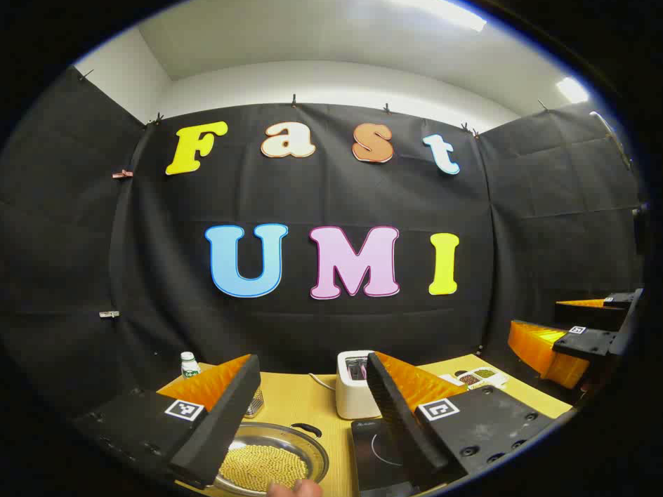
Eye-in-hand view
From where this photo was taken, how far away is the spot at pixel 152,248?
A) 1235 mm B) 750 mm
B

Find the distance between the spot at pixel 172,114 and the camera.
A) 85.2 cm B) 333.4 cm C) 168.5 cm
A

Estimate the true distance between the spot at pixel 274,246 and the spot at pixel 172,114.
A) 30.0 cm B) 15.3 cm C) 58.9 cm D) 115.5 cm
D

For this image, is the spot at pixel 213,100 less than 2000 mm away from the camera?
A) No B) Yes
B

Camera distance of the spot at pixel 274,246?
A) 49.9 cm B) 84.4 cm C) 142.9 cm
B

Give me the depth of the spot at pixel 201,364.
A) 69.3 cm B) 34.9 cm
A

